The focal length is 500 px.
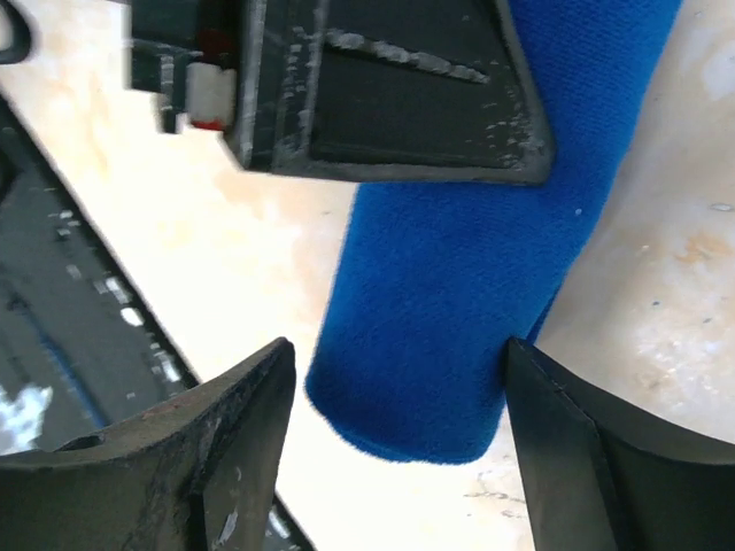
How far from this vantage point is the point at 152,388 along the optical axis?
0.262 meters

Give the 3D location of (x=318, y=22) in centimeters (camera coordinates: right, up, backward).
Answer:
(-0.8, 4.0, -8.0)

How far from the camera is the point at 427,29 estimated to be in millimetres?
99

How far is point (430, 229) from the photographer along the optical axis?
129 mm

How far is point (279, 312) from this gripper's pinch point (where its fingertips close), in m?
0.090

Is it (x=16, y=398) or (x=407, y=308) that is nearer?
(x=407, y=308)

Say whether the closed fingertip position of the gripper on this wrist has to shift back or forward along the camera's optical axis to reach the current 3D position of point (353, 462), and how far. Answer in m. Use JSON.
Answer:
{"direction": "forward", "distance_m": 0.071}

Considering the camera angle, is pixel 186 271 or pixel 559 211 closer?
pixel 559 211

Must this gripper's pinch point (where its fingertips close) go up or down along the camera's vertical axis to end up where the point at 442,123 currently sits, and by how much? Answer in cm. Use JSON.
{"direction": "up", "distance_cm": 5.5}

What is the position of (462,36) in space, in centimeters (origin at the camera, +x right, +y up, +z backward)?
(2.0, 5.0, -10.3)

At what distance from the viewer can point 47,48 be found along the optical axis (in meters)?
0.260

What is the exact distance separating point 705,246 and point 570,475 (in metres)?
0.107

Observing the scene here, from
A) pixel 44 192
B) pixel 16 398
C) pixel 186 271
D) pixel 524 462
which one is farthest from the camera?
pixel 16 398

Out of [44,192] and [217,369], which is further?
[44,192]

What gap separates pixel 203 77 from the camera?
0.084 m

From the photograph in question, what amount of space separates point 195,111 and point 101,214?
204mm

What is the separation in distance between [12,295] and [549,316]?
0.935 feet

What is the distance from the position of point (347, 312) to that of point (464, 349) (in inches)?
1.33

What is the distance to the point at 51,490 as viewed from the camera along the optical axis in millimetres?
50

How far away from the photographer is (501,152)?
0.384 ft

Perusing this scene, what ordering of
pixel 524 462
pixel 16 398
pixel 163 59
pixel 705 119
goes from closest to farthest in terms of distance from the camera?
pixel 163 59 < pixel 524 462 < pixel 705 119 < pixel 16 398

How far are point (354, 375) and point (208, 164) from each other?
13.7cm

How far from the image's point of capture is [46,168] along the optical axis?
0.893 feet

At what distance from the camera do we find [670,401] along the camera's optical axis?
0.528 ft

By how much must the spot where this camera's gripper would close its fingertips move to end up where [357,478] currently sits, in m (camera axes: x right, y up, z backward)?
(-0.014, -0.068, -0.071)

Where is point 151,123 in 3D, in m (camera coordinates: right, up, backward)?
(-0.099, 0.070, -0.239)

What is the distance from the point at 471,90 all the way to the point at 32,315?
0.916ft
